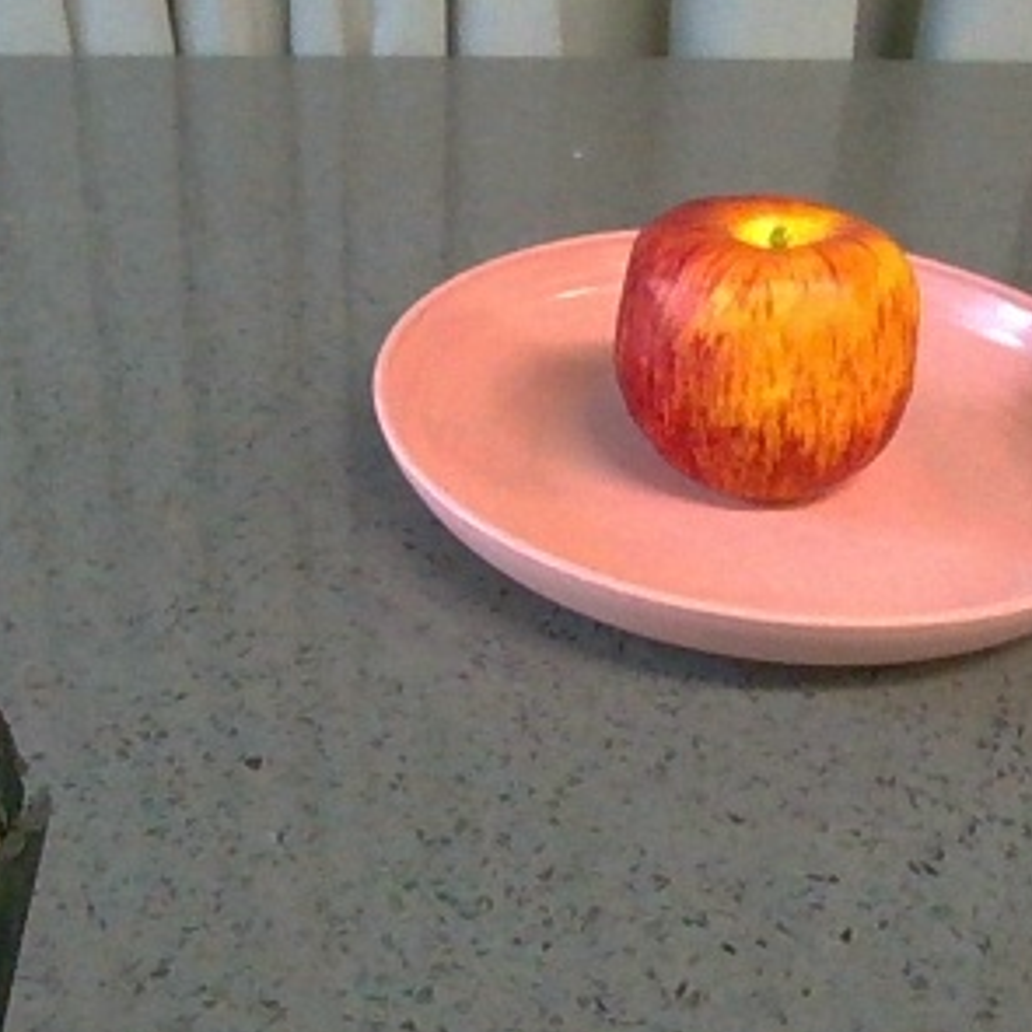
[request] How far away does the apple sit from the point where this was shot in cm? Just the number.
[reply] 30.2
[request] For my lab report, what is the width of the apple in cm? Just the number.
[reply] 6.8
